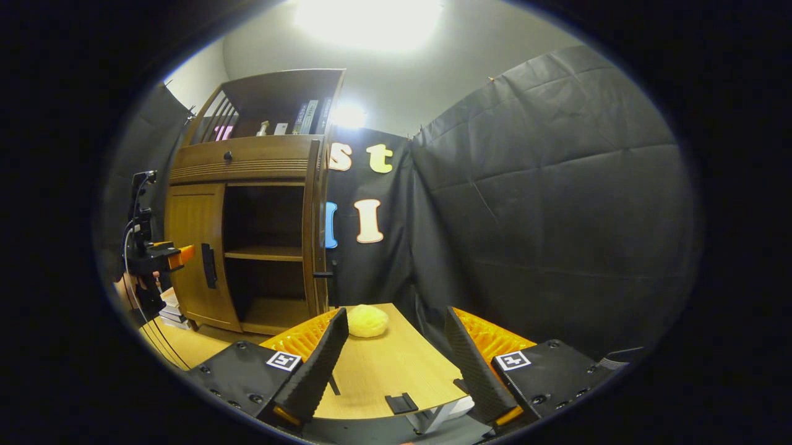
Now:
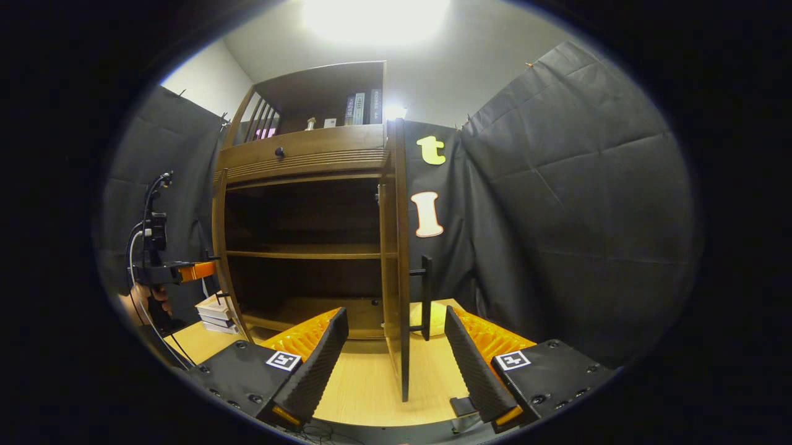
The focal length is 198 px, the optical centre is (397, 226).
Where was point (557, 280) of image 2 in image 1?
[490, 288]
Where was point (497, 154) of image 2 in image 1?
[440, 166]
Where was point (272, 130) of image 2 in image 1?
[229, 127]
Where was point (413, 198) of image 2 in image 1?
[356, 204]
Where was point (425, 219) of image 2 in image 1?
[366, 225]
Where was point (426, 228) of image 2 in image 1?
[366, 234]
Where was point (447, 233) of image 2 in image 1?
[387, 240]
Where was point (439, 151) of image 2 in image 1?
[387, 159]
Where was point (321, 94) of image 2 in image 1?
[279, 98]
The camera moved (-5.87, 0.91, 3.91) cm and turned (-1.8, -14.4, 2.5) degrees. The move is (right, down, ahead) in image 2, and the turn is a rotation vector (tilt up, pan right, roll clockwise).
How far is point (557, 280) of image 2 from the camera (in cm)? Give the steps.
In image 1: (490, 288)
Lens distortion: too large to triangulate
Depth ≈ 51.3 cm
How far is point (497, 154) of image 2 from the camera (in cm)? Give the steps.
In image 1: (440, 166)
Lens distortion: too large to triangulate
Depth ≈ 90.3 cm
